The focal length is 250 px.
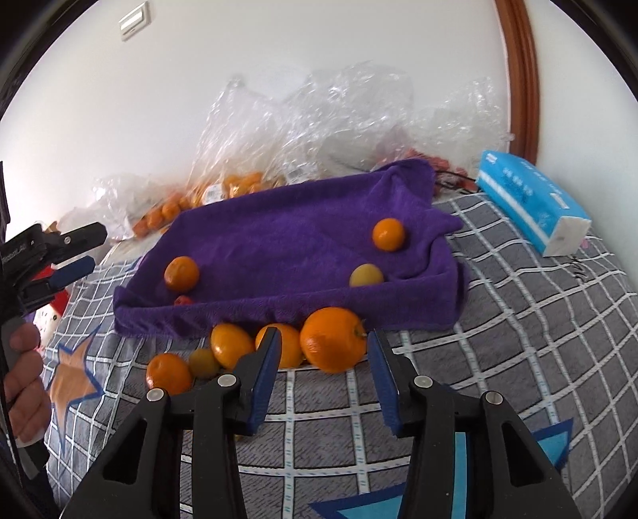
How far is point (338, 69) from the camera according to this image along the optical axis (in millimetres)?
335

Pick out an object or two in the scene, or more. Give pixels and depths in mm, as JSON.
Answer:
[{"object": "purple towel-lined tray", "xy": [279, 240], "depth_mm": 283}, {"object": "large orange", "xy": [333, 339], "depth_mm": 142}, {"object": "checked bedspread", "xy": [518, 319], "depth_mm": 145}]

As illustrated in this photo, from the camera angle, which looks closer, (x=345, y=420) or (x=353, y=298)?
(x=345, y=420)

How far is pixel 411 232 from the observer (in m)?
0.222

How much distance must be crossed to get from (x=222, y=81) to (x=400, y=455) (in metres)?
0.578

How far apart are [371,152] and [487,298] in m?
0.256

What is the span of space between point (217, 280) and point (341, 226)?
0.495 ft

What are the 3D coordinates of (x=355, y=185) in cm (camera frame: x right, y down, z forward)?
(4.2, -11.4, 31.0)

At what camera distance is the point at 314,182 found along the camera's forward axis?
318mm

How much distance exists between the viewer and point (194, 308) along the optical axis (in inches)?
6.97

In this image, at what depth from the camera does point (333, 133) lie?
30.4cm

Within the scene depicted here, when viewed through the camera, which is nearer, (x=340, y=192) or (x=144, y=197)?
(x=340, y=192)

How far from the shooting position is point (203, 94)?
35.1 centimetres

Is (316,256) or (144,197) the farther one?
(144,197)

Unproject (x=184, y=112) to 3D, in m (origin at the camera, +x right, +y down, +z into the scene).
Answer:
(-0.291, -0.331, 0.371)

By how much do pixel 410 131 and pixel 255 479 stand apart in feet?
1.600

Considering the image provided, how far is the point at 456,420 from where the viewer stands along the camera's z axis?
6.0 cm

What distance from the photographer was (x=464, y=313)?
0.168m
